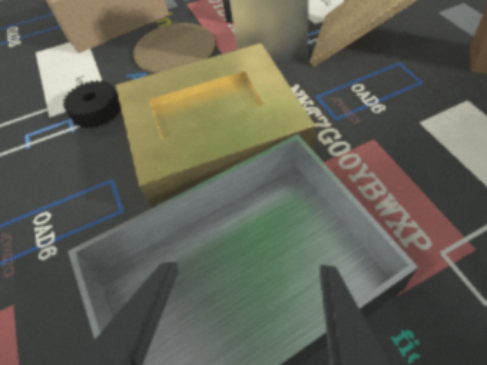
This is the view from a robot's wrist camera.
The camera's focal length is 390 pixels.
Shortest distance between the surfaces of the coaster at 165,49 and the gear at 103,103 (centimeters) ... 4.5
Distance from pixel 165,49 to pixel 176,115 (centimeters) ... 13.6
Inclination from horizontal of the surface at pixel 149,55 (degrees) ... 0
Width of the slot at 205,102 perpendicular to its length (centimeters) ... 4.9
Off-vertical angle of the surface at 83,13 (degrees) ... 0
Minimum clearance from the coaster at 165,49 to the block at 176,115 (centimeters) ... 3.6
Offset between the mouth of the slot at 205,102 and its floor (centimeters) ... 1.0
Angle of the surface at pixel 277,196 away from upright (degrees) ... 90
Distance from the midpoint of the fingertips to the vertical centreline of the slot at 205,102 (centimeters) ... 20.5
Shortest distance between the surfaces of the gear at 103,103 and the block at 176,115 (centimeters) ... 1.0
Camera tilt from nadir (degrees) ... 35
